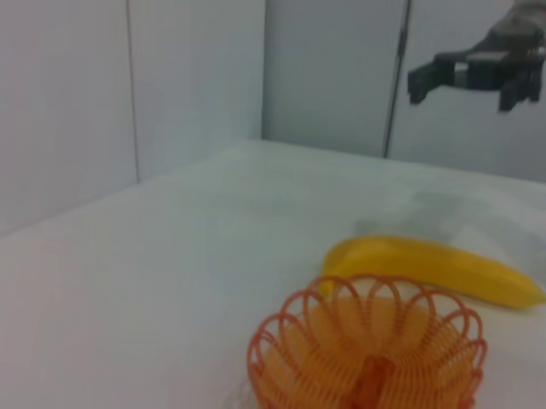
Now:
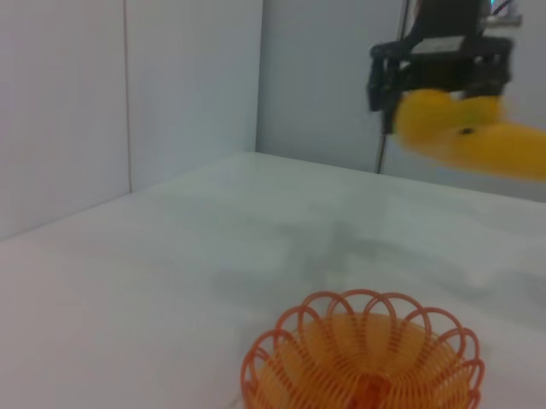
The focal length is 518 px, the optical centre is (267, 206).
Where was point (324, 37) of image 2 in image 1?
[329, 21]
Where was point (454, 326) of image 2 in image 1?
[457, 307]
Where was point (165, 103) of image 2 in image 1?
[170, 92]
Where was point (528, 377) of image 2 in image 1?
[534, 356]
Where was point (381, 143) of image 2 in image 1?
[388, 125]
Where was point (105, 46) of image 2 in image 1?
[109, 37]
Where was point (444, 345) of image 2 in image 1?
[448, 326]
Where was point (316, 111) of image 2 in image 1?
[323, 96]
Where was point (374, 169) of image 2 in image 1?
[381, 153]
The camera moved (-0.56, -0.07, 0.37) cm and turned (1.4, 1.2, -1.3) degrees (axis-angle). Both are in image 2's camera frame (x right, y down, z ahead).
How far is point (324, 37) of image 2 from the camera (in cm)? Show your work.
In image 1: (329, 21)
Lens distortion: small
Without the rotation = (329, 21) rotated by (-1.4, -1.2, 1.3) degrees = (322, 37)
Parallax in x = 322 - 324 = -2 px, too small to triangulate
Depth by eye ≈ 90.2 cm
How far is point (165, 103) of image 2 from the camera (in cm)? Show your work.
In image 1: (170, 92)
Lens distortion: small
Without the rotation = (170, 92) rotated by (-1.4, -1.2, 1.3) degrees = (162, 102)
Parallax in x = 162 - 165 = -3 px, too small to triangulate
Depth by eye ≈ 72.7 cm
